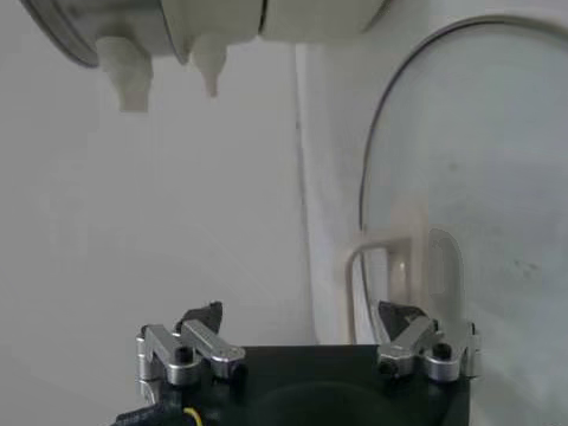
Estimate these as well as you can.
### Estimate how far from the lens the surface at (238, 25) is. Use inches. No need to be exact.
The depth is 10in.

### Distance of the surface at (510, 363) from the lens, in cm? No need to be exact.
Depth: 19cm.

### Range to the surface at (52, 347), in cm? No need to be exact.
Maybe 61cm.

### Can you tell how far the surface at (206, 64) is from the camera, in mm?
Roughly 258mm.

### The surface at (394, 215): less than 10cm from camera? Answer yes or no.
No

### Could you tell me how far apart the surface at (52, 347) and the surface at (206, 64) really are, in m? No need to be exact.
0.57m or so.

